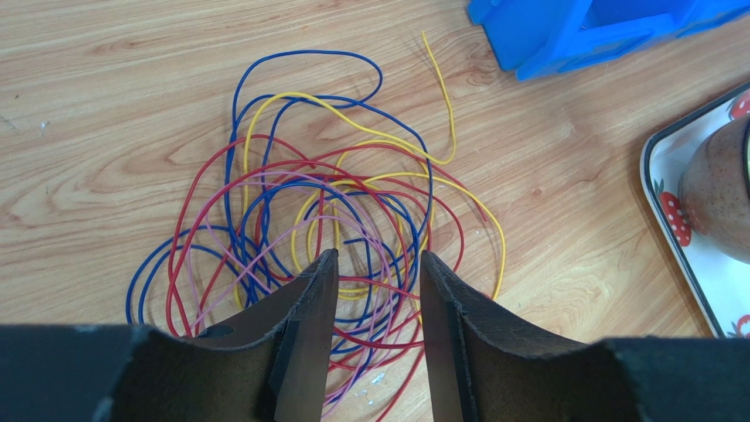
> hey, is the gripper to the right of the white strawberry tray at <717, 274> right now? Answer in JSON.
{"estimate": false}
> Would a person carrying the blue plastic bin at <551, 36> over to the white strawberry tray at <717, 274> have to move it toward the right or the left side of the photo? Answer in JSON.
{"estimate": "right"}
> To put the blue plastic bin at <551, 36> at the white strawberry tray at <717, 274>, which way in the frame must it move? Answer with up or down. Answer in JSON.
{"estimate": "down"}
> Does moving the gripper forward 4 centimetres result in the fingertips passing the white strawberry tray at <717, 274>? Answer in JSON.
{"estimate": false}
